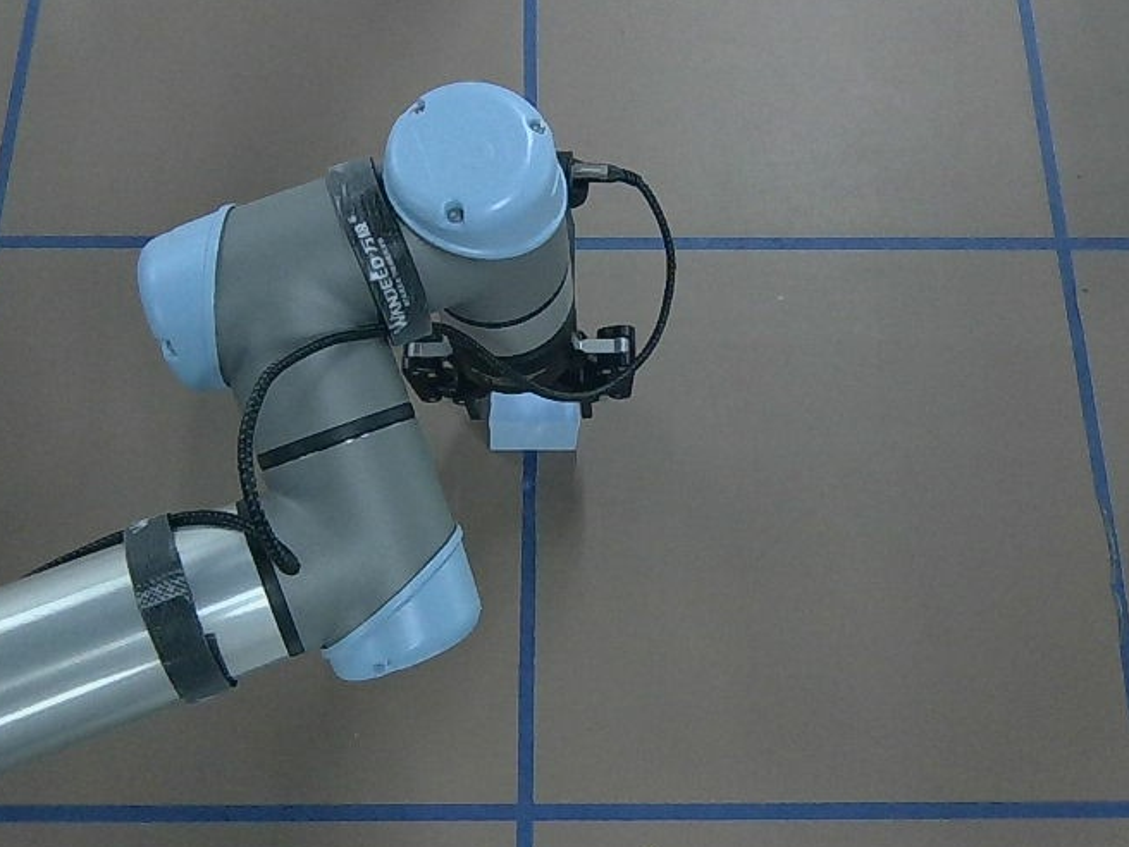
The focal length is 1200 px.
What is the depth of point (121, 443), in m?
0.84
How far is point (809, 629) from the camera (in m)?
0.80
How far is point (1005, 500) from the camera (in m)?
0.83
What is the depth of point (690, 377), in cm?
86.3
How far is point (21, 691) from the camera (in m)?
0.49
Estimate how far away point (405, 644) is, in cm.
52.7
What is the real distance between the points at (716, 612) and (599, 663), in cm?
8.6
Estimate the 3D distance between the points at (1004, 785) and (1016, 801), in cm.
1.2
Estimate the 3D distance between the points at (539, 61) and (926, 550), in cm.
47.7
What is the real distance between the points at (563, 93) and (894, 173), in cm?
26.3
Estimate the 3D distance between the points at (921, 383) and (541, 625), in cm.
32.2
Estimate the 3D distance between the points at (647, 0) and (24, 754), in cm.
73.1
